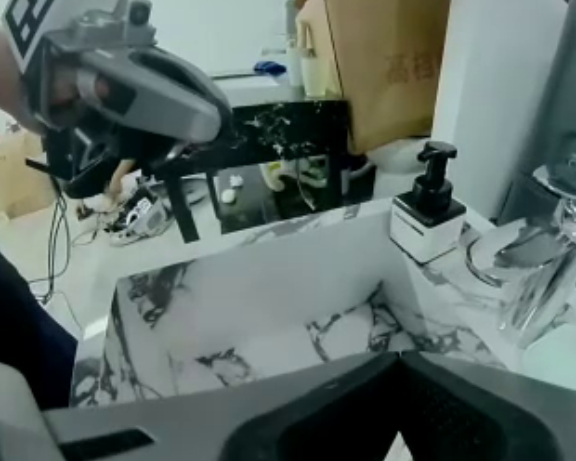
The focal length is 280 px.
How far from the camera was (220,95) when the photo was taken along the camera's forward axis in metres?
0.196

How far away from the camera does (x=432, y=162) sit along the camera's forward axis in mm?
257

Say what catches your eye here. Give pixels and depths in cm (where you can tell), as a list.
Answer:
- shallow oval dish (498, 248)
- black-topped soap dispenser (426, 209): 28.0 cm
- chrome faucet (554, 255)

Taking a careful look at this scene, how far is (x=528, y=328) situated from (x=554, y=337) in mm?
37

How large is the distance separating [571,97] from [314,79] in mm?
657

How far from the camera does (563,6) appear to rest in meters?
0.373

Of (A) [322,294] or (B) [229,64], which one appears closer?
(A) [322,294]

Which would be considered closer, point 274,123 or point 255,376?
point 255,376

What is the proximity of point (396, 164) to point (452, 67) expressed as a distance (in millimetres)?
504

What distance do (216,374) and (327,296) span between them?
7.36 inches

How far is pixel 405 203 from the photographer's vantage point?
0.298 meters

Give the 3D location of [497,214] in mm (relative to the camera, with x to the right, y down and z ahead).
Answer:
(711, -49, 784)

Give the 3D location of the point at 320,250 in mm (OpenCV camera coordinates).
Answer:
(38, 24, 347)

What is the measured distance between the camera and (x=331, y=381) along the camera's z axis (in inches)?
3.32

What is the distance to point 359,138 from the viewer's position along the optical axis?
0.779m

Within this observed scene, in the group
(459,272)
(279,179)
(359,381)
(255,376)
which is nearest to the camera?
(359,381)

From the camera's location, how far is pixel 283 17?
2.708 meters

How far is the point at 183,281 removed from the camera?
32.6cm
